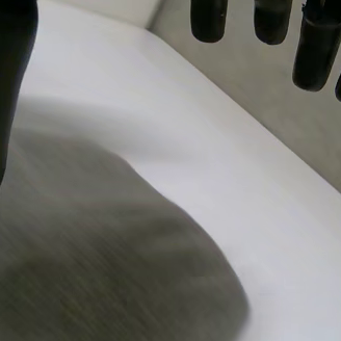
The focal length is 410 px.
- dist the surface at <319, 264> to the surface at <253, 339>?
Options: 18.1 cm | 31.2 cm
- 18.1 cm
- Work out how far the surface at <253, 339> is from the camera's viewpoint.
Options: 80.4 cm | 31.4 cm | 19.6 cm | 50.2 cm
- 31.4 cm
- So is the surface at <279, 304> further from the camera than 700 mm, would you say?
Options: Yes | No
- No
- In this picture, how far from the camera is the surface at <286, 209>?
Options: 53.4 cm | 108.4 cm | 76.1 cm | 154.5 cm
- 53.4 cm
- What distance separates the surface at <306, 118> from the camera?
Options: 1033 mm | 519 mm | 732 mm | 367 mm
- 732 mm
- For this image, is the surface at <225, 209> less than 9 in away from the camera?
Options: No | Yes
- No
